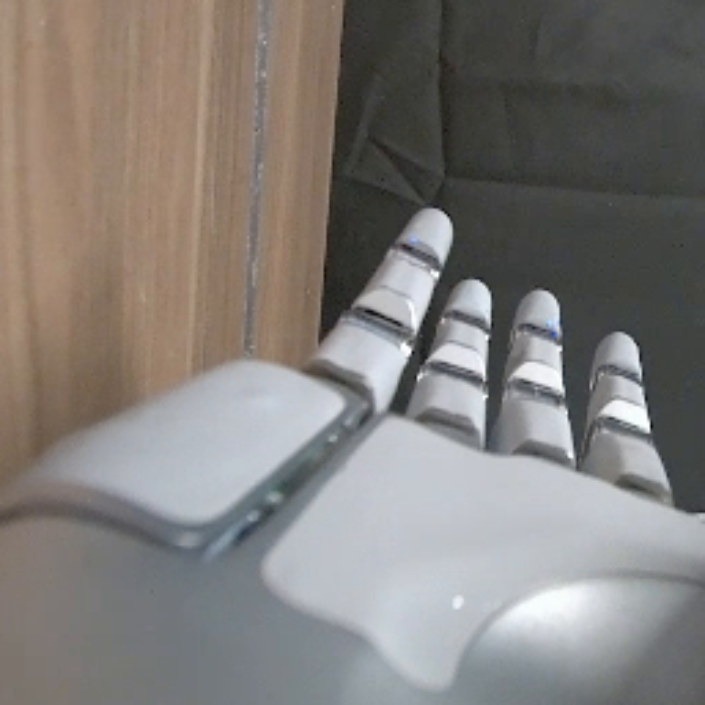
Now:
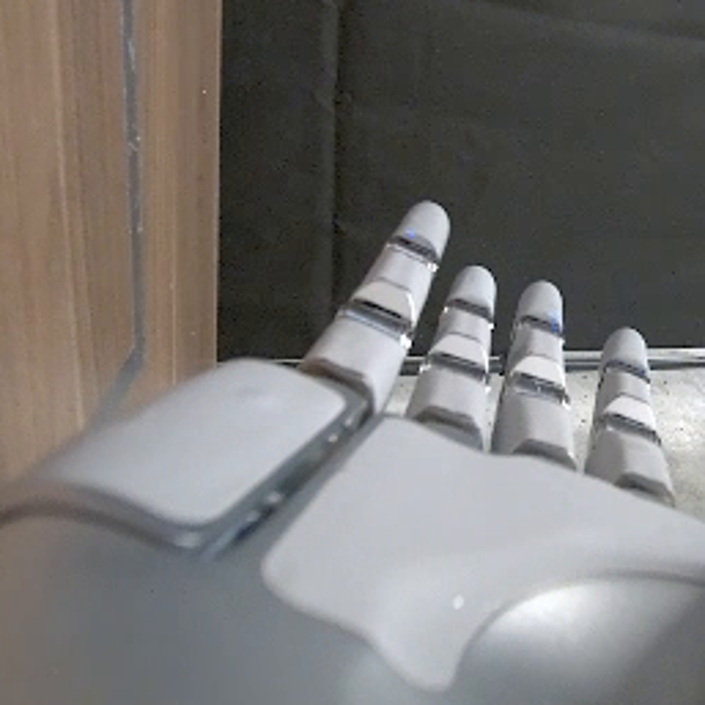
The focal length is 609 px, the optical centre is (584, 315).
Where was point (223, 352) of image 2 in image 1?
hidden
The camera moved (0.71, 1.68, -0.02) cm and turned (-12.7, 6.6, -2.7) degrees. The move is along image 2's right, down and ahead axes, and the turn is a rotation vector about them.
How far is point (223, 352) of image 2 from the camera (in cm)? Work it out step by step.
In image 1: hidden, so can't triangulate
Estimated depth ≈ 65.5 cm
